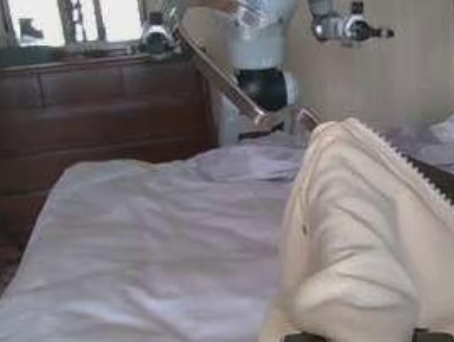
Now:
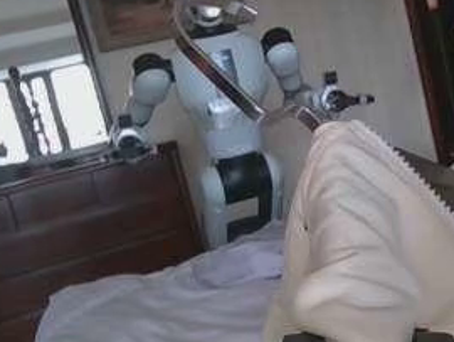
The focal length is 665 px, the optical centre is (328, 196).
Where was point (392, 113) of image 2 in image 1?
[423, 53]
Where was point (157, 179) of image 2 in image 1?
[181, 82]
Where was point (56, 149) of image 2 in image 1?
[91, 39]
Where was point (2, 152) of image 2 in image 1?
[39, 34]
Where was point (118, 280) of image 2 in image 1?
[127, 163]
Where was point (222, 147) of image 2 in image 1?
[245, 58]
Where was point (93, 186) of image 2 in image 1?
[120, 78]
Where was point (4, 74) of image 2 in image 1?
out of view
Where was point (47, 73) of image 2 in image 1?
out of view
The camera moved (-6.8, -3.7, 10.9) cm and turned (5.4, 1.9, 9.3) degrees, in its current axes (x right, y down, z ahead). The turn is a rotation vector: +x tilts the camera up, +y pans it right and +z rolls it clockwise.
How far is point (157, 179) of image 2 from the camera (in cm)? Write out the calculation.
In image 1: (181, 82)
Lens distortion: small
Corrected for the turn = (181, 82) rotated by (-5.4, -1.9, -9.3) degrees = (148, 172)
Shift in x = 148 − 157 = -9 px, too small to triangulate
Estimated depth ≈ 309.7 cm
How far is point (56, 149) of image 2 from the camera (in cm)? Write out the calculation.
In image 1: (91, 39)
Lens distortion: small
Corrected for the turn = (91, 39) rotated by (-5.4, -1.9, -9.3) degrees = (52, 144)
Shift in y = 144 − 149 = -5 px, too small to triangulate
Estimated depth ≈ 330.4 cm
